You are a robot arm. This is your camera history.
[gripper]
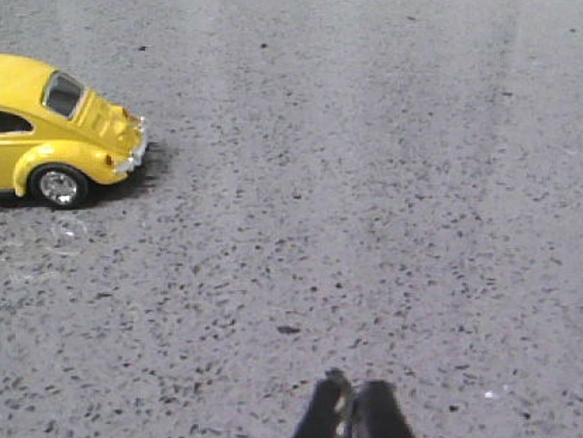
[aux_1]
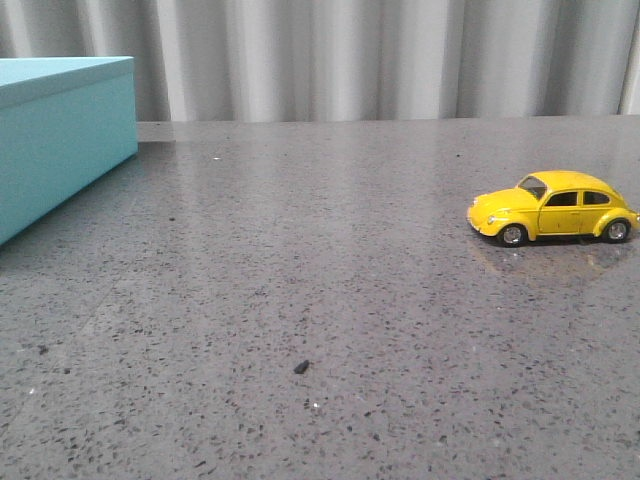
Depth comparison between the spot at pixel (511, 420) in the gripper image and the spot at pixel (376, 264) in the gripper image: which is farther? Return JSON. {"result": "spot at pixel (376, 264) in the gripper image"}
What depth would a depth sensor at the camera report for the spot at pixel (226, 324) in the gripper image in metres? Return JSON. {"result_m": 0.195}
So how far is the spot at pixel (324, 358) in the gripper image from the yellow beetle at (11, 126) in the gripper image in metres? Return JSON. {"result_m": 0.129}
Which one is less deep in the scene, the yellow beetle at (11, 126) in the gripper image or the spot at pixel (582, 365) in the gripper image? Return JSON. {"result": "spot at pixel (582, 365) in the gripper image"}
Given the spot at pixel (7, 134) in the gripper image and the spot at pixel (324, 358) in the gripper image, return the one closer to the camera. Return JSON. {"result": "spot at pixel (324, 358) in the gripper image"}
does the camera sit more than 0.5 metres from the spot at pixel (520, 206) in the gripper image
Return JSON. {"result": false}
